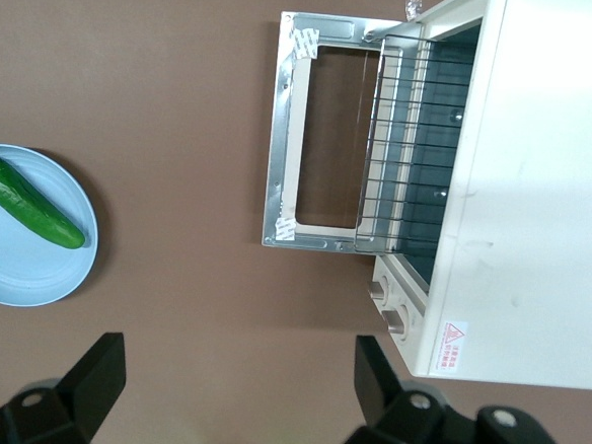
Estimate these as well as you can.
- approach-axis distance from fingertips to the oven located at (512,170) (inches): 6.9
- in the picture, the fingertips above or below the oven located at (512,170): below
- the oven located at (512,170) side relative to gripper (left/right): right
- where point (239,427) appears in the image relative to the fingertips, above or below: below
